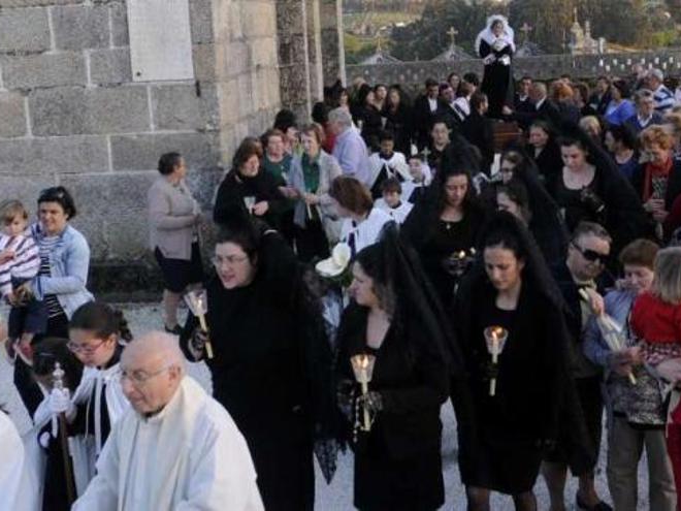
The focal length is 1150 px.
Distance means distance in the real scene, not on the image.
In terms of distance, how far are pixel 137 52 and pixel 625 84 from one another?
342 inches

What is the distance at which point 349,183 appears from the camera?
7.42 m

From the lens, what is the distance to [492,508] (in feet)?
19.8

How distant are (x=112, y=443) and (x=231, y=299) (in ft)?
4.54

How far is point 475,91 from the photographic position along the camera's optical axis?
15.3 meters

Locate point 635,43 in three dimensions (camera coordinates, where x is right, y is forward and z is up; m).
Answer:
(10.38, 40.04, 7.46)

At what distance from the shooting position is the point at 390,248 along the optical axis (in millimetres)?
4839

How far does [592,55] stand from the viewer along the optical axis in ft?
86.1

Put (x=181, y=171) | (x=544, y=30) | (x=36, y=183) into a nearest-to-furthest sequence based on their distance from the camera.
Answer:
(x=181, y=171), (x=36, y=183), (x=544, y=30)

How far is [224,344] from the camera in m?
5.13

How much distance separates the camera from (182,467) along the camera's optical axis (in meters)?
3.67

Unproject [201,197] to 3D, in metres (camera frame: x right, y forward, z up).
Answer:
(-1.27, 10.57, 0.53)

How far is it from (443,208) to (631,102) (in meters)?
7.01

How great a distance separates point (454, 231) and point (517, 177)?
23.5 inches

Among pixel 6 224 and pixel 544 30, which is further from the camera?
pixel 544 30

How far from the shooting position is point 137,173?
34.8 feet

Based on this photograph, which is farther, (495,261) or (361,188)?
(361,188)

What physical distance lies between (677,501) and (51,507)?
103 inches

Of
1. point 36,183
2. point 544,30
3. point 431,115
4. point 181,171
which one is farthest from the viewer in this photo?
point 544,30

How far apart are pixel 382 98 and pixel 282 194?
7.42 meters

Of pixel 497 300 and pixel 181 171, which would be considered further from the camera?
pixel 181 171

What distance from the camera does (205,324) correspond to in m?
5.17

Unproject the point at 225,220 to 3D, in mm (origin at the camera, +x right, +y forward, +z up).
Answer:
(-520, 5197, 159)
